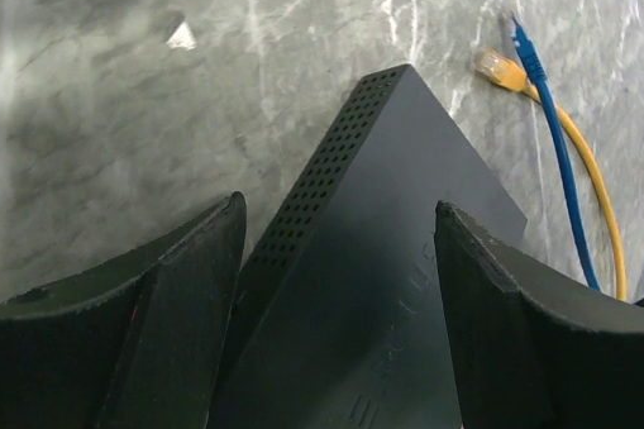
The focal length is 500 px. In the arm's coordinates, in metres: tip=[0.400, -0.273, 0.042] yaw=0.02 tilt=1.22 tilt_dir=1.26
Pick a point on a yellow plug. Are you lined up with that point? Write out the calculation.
Yellow plug: at (505, 72)
Where the gripper would land, going straight down: (334, 210)
Error right in the picture ≈ 0.126 m
Error up in the picture ≈ 0.083 m
Picture right, in the arm's axes = (cos(yaw), sin(yaw)) = (cos(0.02), sin(0.02)) = (1.000, 0.020)
Picture up, in the arm's axes = (-sin(yaw), cos(yaw)) = (-0.020, 1.000)
Move = error right × picture right + error up × picture up = 0.126 × (1.000, 0.020) + 0.083 × (-0.020, 1.000) = (0.124, 0.086) m
Goal = tip + move = (0.400, -0.273) + (0.124, 0.086) = (0.524, -0.187) m
Length of the move = √(0.124² + 0.086²) = 0.151 m
Lined up (within 0.02 m)? 0.151 ≥ 0.02, so no
